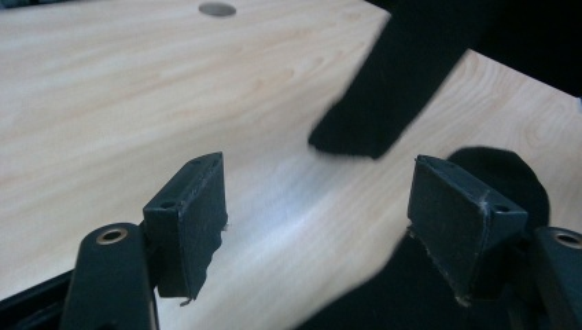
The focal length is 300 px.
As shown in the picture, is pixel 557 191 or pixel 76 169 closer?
pixel 76 169

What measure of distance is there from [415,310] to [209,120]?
195 mm

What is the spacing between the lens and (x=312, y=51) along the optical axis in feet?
1.144

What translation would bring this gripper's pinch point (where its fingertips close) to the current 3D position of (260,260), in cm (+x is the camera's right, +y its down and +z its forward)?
(-2.7, 4.7, 5.5)

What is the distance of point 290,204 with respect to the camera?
19.7cm

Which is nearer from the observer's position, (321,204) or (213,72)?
(321,204)

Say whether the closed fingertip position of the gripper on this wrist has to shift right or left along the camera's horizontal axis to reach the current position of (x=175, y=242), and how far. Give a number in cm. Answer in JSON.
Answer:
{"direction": "left", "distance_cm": 3.7}

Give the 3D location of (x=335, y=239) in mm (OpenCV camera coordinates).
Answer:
(28, 46, 183)

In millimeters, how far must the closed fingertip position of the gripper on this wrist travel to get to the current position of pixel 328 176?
108

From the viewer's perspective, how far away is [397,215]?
20.3 cm

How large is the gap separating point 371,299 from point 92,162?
19.5cm

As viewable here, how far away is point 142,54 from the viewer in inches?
11.68

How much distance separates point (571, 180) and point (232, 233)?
0.291 metres

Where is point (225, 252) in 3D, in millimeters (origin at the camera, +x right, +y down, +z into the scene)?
(-36, 50, 168)

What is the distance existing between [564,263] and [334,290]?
119 mm

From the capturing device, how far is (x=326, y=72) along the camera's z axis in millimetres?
321

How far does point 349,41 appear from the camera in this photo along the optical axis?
0.382 metres

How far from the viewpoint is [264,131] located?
24.2 centimetres

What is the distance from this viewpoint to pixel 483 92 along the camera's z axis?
1.112 ft

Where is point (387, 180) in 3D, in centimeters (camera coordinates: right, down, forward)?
(7.4, 1.2, 22.3)

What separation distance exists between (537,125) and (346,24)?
265 millimetres

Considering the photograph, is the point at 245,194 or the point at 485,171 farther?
the point at 485,171

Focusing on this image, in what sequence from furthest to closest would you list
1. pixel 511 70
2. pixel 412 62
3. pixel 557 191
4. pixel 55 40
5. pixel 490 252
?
1. pixel 511 70
2. pixel 55 40
3. pixel 557 191
4. pixel 412 62
5. pixel 490 252

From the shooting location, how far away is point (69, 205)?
17.5 centimetres

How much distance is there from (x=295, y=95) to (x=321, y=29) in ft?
0.548

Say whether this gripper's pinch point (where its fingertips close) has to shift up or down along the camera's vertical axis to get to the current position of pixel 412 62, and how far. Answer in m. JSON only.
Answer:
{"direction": "up", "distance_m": 0.054}

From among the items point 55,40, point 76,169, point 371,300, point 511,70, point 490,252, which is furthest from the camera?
point 511,70
